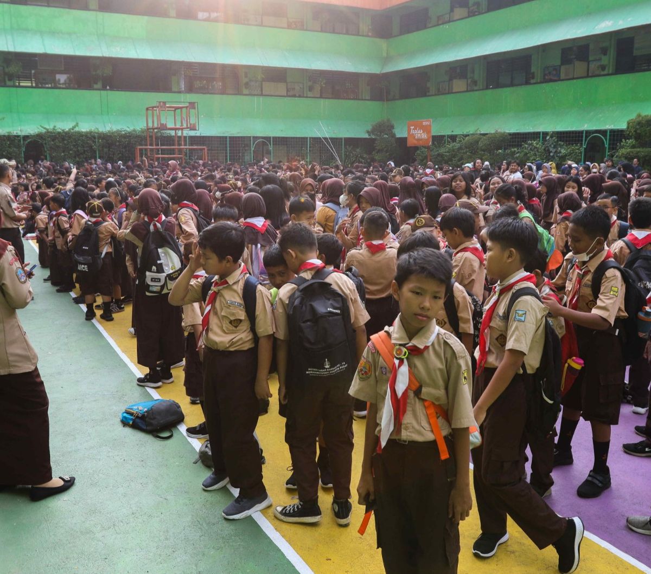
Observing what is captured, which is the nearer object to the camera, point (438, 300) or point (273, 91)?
point (438, 300)

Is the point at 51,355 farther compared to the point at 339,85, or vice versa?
the point at 339,85

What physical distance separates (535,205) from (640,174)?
20.0 ft

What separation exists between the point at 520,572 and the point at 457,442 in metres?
1.18

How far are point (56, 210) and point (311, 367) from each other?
6557 millimetres

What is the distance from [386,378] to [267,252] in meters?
1.55

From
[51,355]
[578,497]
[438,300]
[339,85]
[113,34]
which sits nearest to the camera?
[438,300]

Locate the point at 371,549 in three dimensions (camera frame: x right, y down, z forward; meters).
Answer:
(0.25, 1.42, 3.21)

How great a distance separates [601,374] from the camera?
3.56 m

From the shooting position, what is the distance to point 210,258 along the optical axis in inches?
130

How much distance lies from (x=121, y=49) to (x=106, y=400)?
24273mm

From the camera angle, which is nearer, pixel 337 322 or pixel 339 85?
pixel 337 322

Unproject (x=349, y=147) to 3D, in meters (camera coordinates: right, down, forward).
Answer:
(1.24, -7.36, 31.14)

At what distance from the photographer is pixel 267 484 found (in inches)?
154

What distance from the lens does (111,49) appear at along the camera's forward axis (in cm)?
2542

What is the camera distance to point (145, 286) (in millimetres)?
5266

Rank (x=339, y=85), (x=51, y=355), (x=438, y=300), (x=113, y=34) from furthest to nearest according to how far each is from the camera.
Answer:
(x=339, y=85)
(x=113, y=34)
(x=51, y=355)
(x=438, y=300)

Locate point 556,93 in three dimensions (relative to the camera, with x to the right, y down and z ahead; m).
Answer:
(9.01, -7.56, 23.09)

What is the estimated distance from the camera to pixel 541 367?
286cm

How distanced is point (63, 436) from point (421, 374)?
11.0 ft

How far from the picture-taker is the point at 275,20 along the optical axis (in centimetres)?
3055

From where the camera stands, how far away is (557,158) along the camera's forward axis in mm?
21312

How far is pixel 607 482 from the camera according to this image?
3.70m
